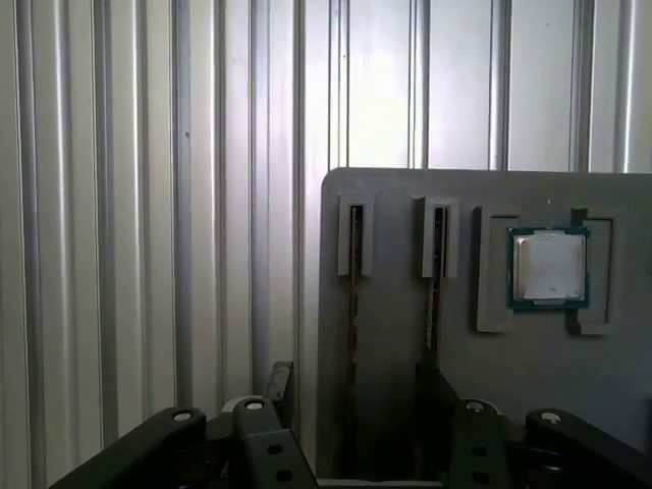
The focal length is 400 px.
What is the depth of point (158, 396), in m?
0.209
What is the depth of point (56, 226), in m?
0.206
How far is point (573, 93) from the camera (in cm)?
19.2
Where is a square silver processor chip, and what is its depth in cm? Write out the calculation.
Pixel: (548, 270)
Endpoints: (549, 230), (549, 303)
Size in pixels = 303 - 230 = 73 px
Actual size ≈ 3.3 cm
Depth = focal length × actual size / size in pixels = 400 × 3.3 / 73 = 18.1 cm
